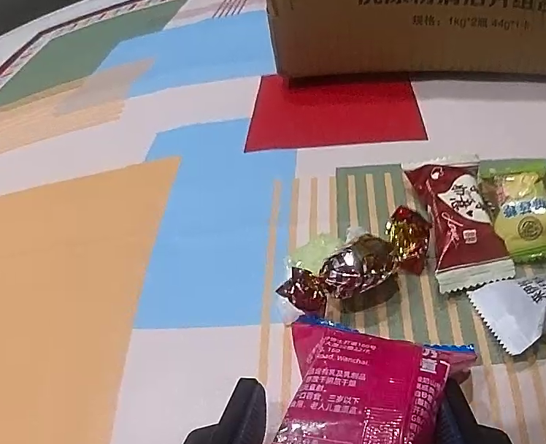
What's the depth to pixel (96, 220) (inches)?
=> 8.8
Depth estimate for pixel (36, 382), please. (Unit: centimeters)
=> 16.3
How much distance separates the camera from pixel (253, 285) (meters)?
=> 0.174
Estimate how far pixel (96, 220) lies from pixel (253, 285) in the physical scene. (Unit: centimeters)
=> 10.3
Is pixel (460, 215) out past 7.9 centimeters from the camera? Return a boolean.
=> true
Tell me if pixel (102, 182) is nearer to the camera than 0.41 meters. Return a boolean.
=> true
